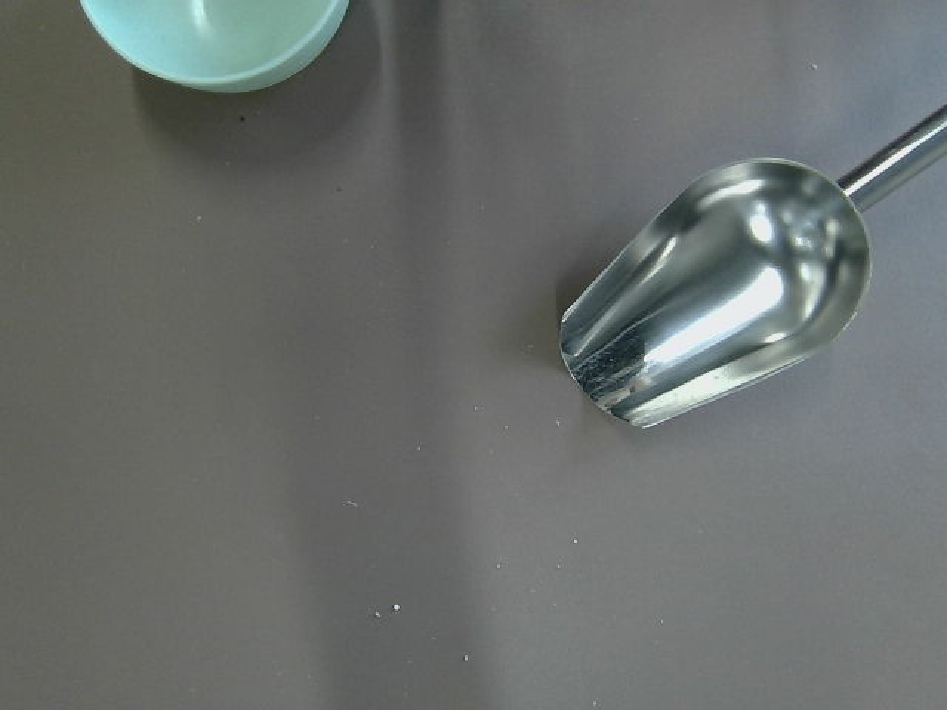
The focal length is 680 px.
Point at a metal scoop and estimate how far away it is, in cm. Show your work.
Position in the image: (718, 287)
Edge pixels: (722, 167), (814, 352)
Size in pixels = sqrt((814 - 722)**2 + (352 - 167)**2) = 207 px
True size ~ 9.8 cm
Distance = focal length * true size / size in pixels = 680 * 9.8 / 207 = 32.2 cm
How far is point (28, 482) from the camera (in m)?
0.380
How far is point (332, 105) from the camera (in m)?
0.366
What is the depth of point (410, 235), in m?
0.364
